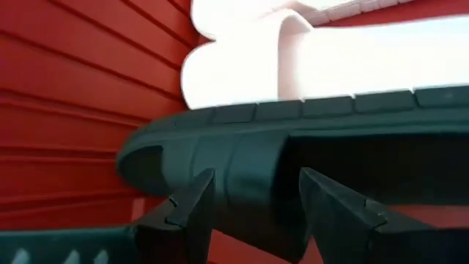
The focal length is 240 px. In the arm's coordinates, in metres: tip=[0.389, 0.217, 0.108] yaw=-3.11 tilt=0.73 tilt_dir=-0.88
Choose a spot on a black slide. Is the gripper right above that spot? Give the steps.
Black slide: pixel (242, 158)
Going straight down, the gripper lands at: (270, 176)
Error right in the image ≈ -0.016 m
Error up in the image ≈ 0.011 m
Image right, in the arm's axes = (cos(yaw), sin(yaw)) = (cos(-3.11), sin(-3.11)) = (-1.000, -0.032)
Image up, in the arm's axes = (-sin(yaw), cos(yaw)) = (0.032, -1.000)
Move = error right × image right + error up × image up = -0.016 × (-1.000, -0.032) + 0.011 × (0.032, -1.000) = (0.016, -0.010) m
Goal = tip + move = (0.389, 0.217) + (0.016, -0.010) = (0.405, 0.207) m
Length of the move = √(0.016² + (-0.010)²) = 0.019 m
Lined up (within 0.02 m)? 0.019 < 0.02, so yes
